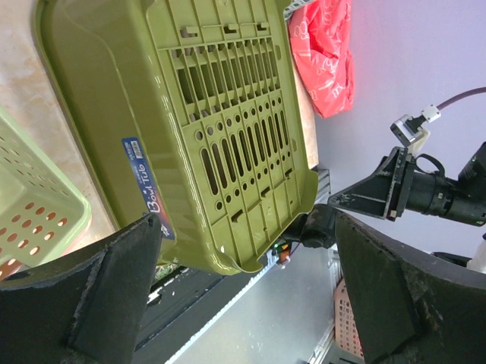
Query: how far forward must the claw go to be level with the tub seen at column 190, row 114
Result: 14.1 cm
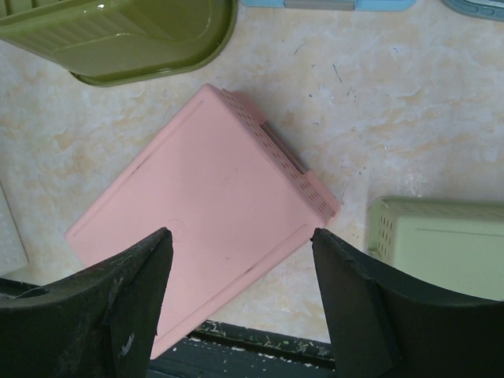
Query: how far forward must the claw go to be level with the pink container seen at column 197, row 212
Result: 11.4 cm
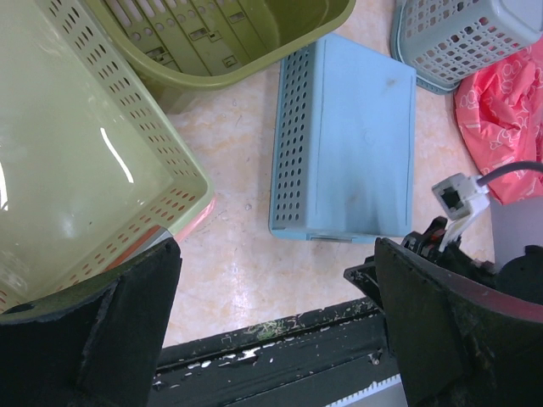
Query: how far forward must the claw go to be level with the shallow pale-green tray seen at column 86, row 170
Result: 16.9 cm
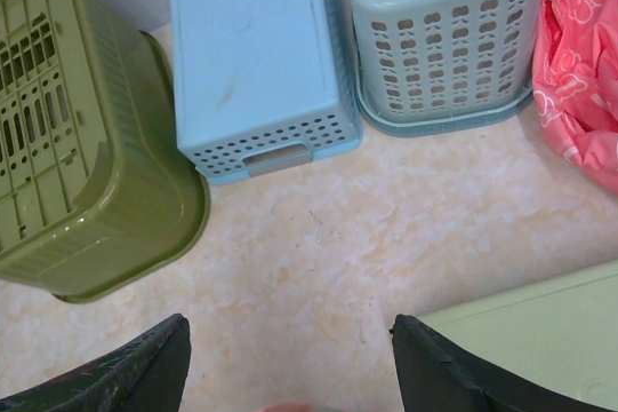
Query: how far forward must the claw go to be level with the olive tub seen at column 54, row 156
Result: 30.9 cm
